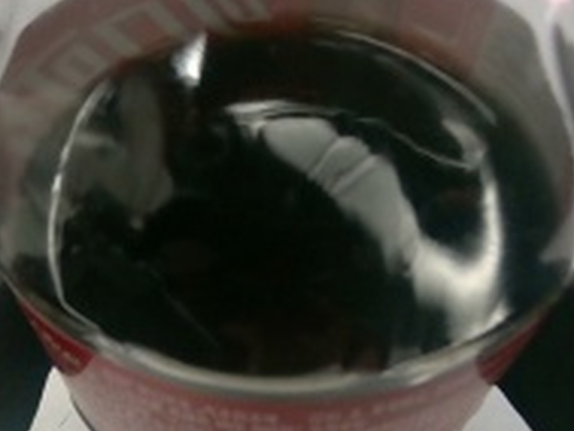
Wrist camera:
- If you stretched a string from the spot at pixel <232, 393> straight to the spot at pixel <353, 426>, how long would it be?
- 1.2 centimetres or so.
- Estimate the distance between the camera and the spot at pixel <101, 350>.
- 5.9 centimetres.
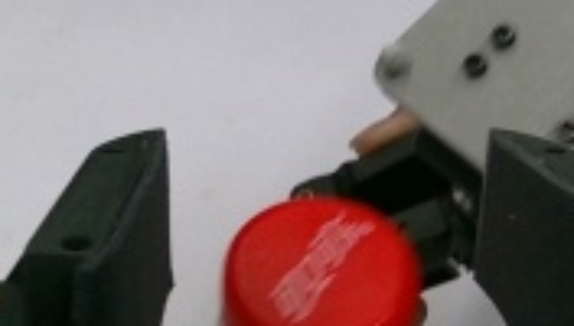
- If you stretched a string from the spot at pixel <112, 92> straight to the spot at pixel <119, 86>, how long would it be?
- 0.6 centimetres or so.
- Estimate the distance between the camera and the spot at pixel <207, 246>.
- 35.1 centimetres.
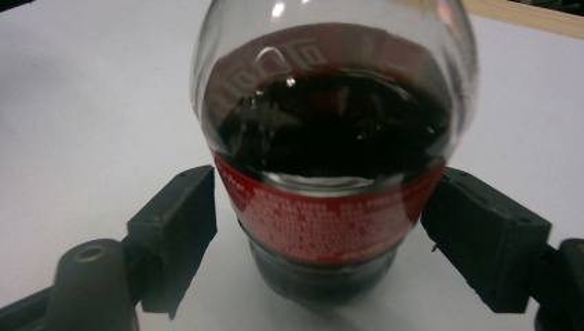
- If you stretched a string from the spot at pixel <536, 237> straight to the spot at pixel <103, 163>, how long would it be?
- 21.9 centimetres or so.
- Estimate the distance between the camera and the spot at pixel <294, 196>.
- 5.9 centimetres.
